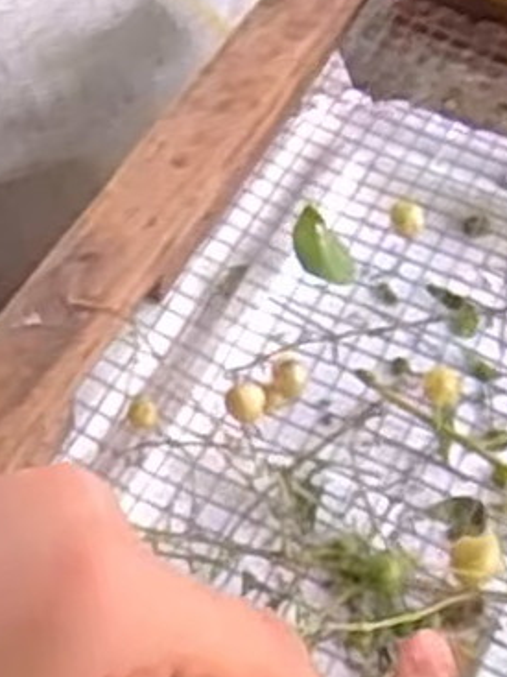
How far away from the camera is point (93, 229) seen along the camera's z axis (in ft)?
1.491

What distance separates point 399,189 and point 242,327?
0.093 metres

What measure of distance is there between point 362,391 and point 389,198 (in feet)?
0.305

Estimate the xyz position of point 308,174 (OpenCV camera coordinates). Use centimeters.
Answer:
(2.2, -6.7, 52.3)

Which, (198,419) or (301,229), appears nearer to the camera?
(198,419)

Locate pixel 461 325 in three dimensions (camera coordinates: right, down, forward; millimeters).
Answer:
(76, -5, 477)

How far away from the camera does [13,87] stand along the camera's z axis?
580mm

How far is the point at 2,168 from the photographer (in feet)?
1.999

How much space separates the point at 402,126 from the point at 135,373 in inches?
6.71

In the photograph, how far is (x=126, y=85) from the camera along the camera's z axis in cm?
64.7

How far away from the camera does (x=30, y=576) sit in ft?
0.745

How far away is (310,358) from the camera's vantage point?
459mm

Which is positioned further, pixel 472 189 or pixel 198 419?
pixel 472 189

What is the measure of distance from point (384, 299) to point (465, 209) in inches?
2.37

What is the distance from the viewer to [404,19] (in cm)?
57.9

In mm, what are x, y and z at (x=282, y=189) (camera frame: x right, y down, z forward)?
(12, -60, 519)

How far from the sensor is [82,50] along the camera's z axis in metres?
0.609

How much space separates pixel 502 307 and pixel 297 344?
8.0 cm

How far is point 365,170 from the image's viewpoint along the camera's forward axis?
52.2cm

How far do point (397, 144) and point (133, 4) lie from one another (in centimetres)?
17.7
